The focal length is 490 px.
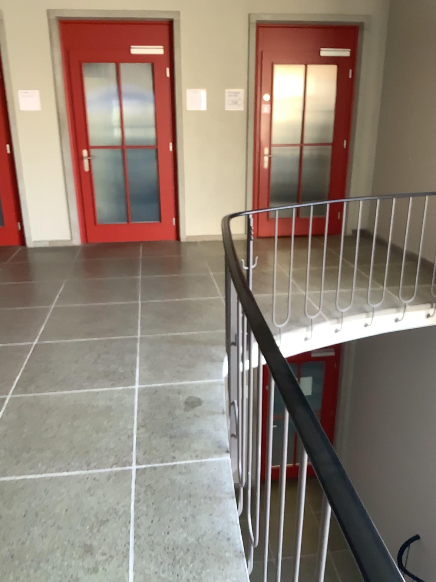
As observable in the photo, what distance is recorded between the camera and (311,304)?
397 cm

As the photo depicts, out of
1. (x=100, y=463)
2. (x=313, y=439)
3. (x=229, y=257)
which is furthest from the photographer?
(x=229, y=257)

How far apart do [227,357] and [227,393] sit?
0.13 m

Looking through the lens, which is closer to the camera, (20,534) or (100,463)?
(20,534)

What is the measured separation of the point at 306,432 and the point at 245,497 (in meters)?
0.89

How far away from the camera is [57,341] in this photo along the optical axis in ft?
10.9

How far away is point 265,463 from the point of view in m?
1.28

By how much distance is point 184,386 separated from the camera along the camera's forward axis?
2768 mm

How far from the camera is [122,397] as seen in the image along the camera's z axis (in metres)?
2.66

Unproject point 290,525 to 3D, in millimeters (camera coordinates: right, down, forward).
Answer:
(155, 510, 1058)

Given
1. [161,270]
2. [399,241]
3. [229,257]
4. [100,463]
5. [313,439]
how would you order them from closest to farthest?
[313,439] → [100,463] → [229,257] → [399,241] → [161,270]

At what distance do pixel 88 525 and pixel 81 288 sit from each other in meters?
2.71

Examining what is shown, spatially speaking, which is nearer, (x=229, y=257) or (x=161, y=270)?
(x=229, y=257)

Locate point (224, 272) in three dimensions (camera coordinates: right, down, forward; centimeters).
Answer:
(3, -8, 233)

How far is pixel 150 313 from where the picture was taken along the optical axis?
12.4 feet

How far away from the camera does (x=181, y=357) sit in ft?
10.2

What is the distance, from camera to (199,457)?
7.26ft

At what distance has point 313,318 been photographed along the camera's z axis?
3.77 m

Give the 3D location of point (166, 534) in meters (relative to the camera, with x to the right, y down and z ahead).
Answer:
(-0.20, 0.90, 1.80)

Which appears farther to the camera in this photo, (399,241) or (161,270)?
(161,270)

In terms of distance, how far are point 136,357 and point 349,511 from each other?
249cm

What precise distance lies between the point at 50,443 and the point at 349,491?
190 cm

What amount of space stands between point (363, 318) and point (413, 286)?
442 mm
